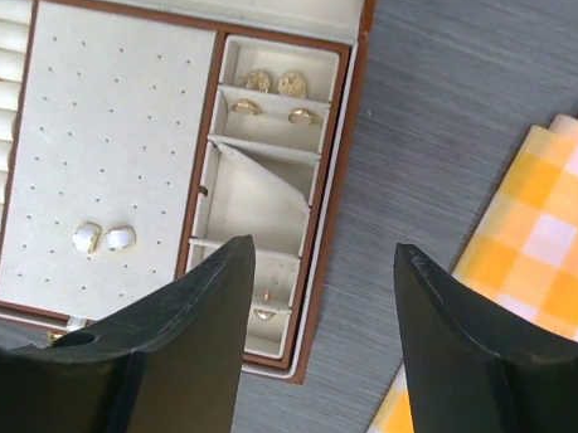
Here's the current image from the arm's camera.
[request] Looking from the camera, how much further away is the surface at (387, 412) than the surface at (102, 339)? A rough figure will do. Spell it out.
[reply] nine inches
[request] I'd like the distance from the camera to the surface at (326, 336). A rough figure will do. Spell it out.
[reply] twelve inches
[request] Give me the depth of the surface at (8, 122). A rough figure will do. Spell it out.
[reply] ten inches
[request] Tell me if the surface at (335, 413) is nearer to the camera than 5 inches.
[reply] no
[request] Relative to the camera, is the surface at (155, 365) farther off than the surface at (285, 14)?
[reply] no
